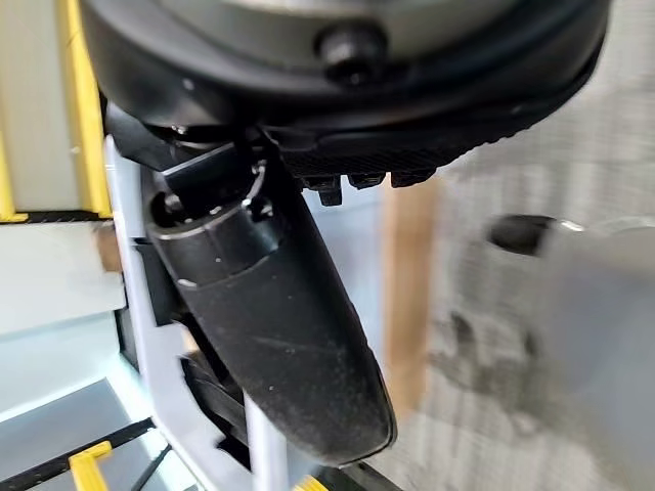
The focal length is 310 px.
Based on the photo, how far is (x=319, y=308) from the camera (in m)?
0.067

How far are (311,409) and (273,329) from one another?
0.025 metres

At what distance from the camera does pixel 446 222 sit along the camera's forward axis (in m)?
0.615

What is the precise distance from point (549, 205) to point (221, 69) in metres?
0.600

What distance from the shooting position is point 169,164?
6.1 centimetres

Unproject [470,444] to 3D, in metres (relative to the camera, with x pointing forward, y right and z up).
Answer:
(0.657, 0.304, -0.398)

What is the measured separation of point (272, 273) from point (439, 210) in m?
0.614

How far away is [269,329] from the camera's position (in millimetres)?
65

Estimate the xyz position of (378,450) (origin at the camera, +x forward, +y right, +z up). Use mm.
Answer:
(86, 14, -54)

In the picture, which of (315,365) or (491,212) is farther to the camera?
(491,212)

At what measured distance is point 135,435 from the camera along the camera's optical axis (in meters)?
0.931

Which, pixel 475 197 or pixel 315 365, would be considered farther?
pixel 475 197

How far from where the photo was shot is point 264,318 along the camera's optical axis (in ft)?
0.210

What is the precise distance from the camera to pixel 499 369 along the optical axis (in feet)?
1.955

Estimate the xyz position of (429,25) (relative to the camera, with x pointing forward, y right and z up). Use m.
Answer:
(0.040, 0.013, 0.030)

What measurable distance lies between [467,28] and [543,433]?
0.730 meters

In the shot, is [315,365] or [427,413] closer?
[315,365]

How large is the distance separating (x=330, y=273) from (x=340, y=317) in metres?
0.011

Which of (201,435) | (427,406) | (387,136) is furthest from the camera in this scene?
(427,406)

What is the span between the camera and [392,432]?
0.290 feet

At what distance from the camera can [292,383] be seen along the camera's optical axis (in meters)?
0.071

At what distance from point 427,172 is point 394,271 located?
508 mm

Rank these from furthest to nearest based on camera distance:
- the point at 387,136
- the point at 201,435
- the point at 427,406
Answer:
the point at 427,406 > the point at 201,435 > the point at 387,136
